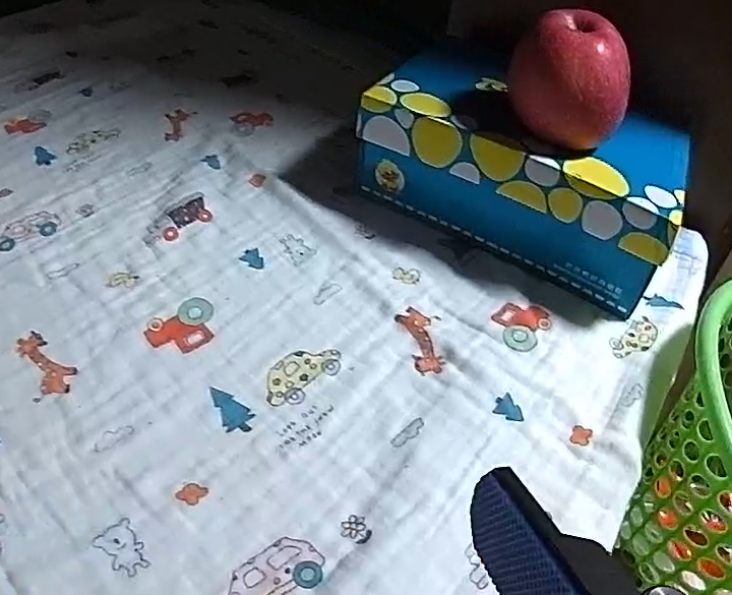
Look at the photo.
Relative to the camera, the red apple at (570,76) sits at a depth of 341 mm.
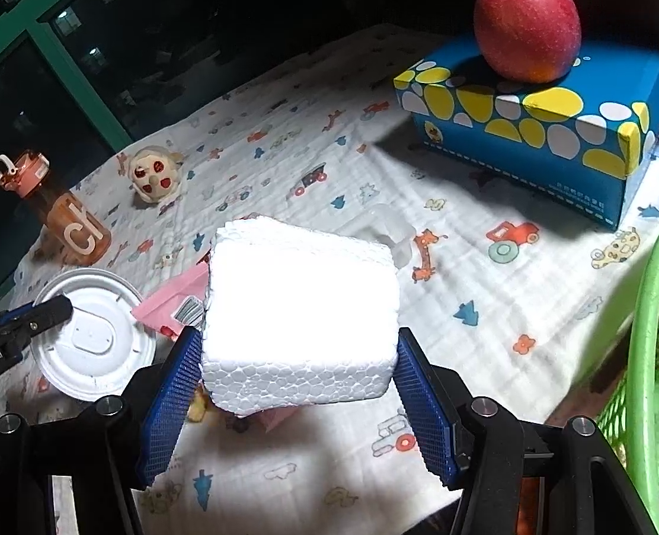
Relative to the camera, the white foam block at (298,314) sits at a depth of 104 mm.
